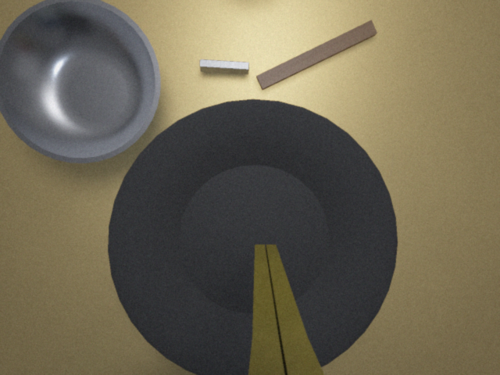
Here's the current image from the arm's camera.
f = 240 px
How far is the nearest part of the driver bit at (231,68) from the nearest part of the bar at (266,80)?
~0.005 meters.

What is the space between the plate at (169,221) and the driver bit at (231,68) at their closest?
~0.025 meters.

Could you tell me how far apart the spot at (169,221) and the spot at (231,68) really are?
~0.106 meters.

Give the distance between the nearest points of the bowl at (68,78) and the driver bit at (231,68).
~0.026 meters.

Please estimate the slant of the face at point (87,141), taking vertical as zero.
~49°.

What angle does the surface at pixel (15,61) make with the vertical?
~32°.

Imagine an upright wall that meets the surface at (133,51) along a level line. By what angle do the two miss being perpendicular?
~44°.

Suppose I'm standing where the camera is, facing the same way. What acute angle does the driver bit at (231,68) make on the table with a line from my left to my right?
~3°.

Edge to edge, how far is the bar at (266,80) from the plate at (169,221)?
~0.019 meters.

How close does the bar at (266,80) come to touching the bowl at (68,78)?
~0.060 meters.

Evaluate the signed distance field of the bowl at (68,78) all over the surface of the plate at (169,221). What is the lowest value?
~0.006 meters.

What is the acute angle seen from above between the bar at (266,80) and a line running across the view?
~26°.

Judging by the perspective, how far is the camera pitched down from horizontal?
~87°.

